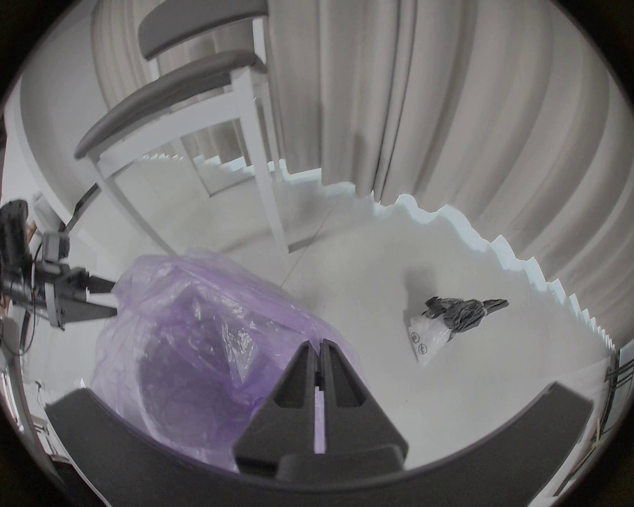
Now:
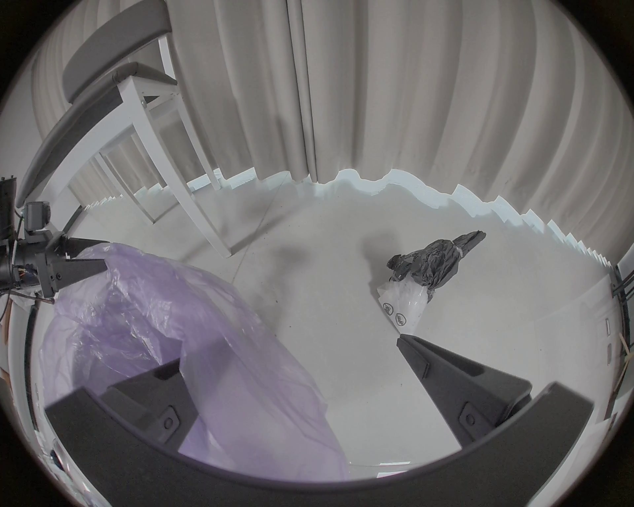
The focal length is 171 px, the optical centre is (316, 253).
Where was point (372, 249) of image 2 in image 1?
[414, 280]
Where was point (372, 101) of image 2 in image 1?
[450, 146]
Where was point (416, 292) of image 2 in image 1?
[442, 332]
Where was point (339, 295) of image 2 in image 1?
[378, 314]
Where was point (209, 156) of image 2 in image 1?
[279, 148]
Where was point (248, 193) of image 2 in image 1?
[309, 194]
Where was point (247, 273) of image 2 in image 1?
[302, 273]
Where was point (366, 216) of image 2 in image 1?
[414, 248]
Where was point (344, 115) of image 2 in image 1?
[420, 149]
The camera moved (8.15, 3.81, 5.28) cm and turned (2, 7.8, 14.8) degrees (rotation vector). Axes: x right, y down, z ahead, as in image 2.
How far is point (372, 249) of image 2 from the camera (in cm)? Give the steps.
Match in image 1: (414, 280)
Lens distortion: too large to triangulate
Estimated depth ~ 40.2 cm
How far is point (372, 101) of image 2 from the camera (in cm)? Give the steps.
Match in image 1: (450, 146)
Lens distortion: too large to triangulate
Estimated depth ~ 33.1 cm
